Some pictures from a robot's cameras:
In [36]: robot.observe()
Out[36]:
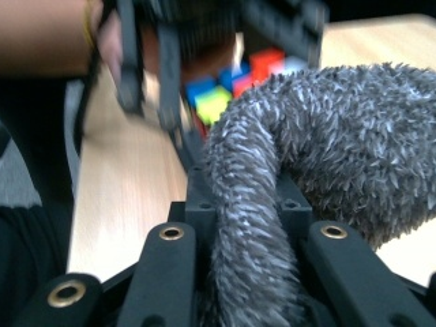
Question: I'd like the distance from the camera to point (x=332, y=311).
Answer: 5.8 cm.

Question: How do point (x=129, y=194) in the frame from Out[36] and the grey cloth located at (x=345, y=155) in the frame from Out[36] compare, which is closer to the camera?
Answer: The grey cloth located at (x=345, y=155) in the frame from Out[36].

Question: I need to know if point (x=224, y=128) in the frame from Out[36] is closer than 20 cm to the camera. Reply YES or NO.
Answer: YES.

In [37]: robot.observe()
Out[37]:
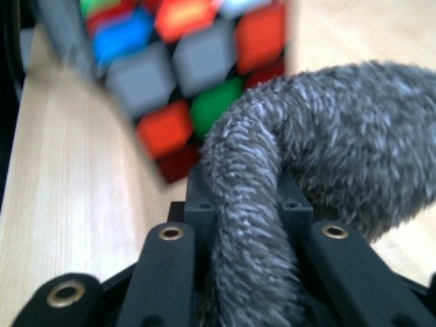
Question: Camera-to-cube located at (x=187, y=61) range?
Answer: 10.7 cm.

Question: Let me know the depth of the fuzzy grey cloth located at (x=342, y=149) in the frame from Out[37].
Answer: 8.8 cm.

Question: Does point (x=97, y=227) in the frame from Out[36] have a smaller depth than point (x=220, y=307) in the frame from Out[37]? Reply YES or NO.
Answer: NO.

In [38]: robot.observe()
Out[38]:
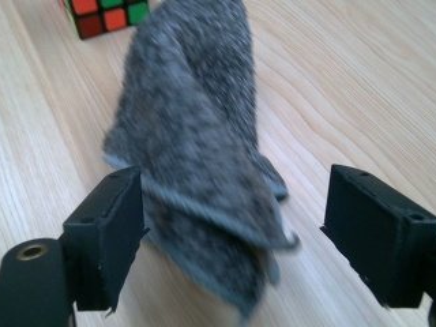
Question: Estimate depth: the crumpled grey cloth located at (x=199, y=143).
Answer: 12.8 cm.

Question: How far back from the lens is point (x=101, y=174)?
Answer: 16.6 cm.

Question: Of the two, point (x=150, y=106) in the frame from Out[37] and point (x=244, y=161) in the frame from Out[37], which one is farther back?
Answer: Point (x=150, y=106) in the frame from Out[37].

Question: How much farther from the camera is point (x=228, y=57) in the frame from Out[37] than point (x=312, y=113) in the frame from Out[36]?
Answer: 2.3 cm.

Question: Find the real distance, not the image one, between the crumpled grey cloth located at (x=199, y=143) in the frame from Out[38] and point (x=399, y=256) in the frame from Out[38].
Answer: 8.3 cm.

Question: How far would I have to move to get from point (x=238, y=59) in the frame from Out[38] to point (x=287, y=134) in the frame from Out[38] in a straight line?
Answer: 6.0 cm.

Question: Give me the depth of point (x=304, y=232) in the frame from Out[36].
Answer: 7.7 cm.

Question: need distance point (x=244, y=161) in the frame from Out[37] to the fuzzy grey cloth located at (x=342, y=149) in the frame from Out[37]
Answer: 3.1 cm.

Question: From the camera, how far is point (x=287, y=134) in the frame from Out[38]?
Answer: 19.9 cm.

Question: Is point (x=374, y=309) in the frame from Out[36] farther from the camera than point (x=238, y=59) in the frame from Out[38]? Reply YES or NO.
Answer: NO.

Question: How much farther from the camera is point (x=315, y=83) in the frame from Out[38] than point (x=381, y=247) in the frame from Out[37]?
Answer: 4.1 cm.

